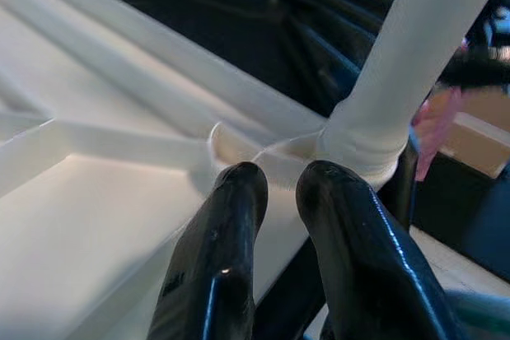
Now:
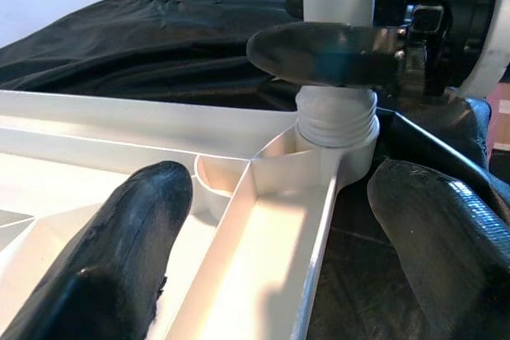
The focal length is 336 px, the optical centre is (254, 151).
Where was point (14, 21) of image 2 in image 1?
out of view
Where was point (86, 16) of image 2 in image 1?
out of view
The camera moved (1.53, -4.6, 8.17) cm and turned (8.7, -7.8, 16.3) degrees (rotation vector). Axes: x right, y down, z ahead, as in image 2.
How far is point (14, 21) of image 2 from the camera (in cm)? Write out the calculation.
Same point in image 1: out of view, so can't triangulate
Depth ≈ 54.0 cm
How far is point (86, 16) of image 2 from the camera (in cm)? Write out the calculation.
Same point in image 1: out of view, so can't triangulate
Depth ≈ 55.4 cm
